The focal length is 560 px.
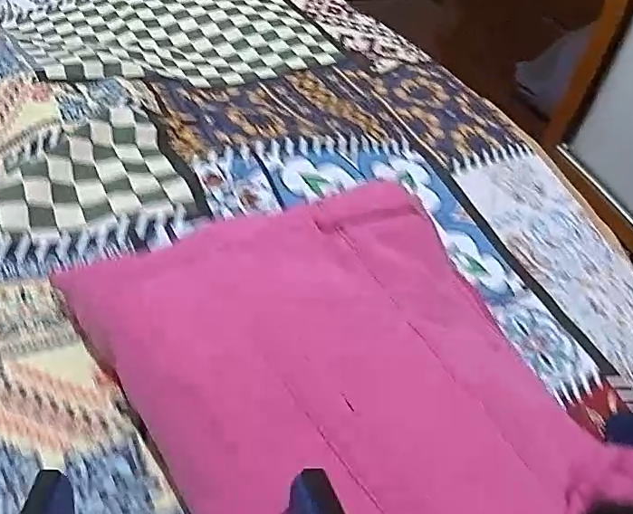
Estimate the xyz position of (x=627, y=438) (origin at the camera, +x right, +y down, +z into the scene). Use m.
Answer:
(0.136, 0.068, 0.201)

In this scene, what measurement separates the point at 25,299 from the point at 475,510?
19.8cm

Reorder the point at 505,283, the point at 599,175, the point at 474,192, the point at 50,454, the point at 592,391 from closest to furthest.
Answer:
the point at 50,454
the point at 592,391
the point at 505,283
the point at 474,192
the point at 599,175

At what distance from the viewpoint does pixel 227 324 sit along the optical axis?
189mm

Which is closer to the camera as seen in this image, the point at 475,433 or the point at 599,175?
the point at 475,433

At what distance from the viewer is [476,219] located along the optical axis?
0.362 meters

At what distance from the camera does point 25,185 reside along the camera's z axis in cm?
24.6

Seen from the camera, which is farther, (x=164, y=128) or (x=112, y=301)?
(x=164, y=128)

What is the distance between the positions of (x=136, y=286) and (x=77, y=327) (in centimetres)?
4.2

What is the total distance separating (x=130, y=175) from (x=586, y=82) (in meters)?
1.325

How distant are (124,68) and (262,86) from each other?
11.1 centimetres

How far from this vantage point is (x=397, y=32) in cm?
193.0

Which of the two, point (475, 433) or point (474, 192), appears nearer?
point (475, 433)

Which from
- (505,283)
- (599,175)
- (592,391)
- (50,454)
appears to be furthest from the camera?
(599,175)

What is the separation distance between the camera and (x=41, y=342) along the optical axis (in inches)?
8.10

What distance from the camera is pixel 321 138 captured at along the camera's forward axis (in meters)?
0.359

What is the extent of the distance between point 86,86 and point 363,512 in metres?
0.323

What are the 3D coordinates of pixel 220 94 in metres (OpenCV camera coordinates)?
(-0.068, -0.125, 0.411)

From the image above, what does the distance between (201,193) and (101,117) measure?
8.1 cm

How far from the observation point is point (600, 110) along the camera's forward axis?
1.286 m

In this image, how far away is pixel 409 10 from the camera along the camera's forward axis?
2.115 metres

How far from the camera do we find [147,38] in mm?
447

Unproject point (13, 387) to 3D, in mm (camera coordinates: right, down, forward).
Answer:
(-116, 49, 187)
